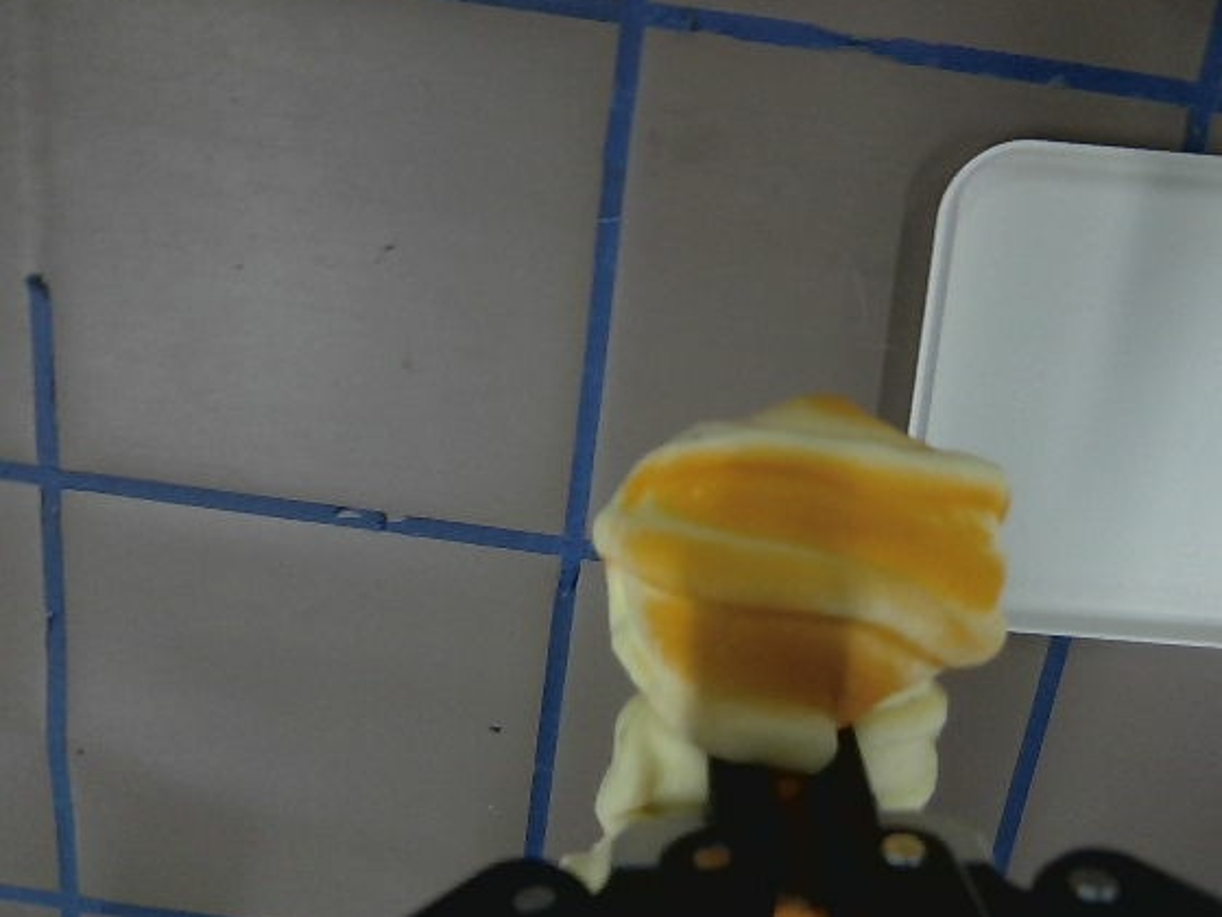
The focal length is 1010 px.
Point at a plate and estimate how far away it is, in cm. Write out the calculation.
Pixel: (1161, 328)
Edges: (1146, 639), (1180, 153)
Size in pixels = √((1180 - 1146)² + (639 - 153)²) = 487 px
Actual size ≈ 22.3 cm
Distance from the camera = focal length · actual size / size in pixels = 1010 · 22.3 / 487 = 46.2 cm
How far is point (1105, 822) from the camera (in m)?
0.513
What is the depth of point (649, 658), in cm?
14.3
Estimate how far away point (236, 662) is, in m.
0.494
